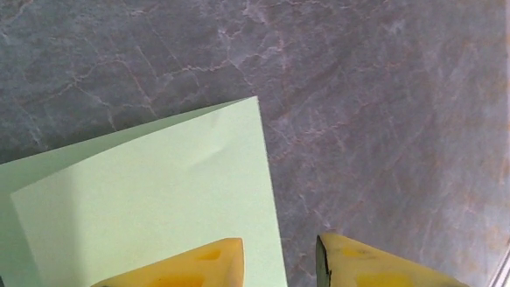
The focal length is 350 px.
- Is the pointing axis of your fingers within 2.1 centimeters of the pale green paper sheet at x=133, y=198?
- No.
- I need the approach-axis distance from the fingertips to the pale green paper sheet.
- 2.3 centimeters.
